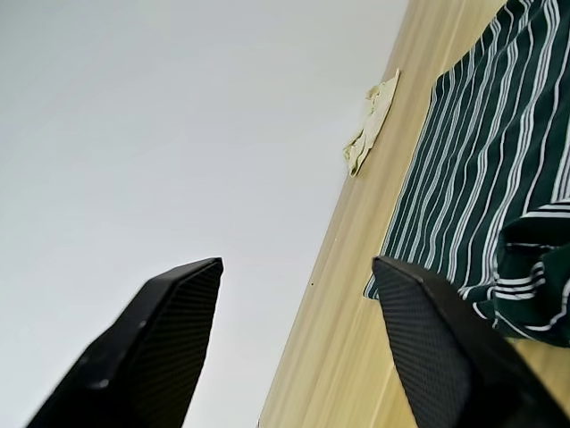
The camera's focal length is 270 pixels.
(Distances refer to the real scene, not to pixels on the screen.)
point (48, 305) to point (433, 48) straight line = 88.9 centimetres
point (433, 48) z-depth = 43.9 centimetres
lens-to-point (354, 375) distance = 29.5 centimetres
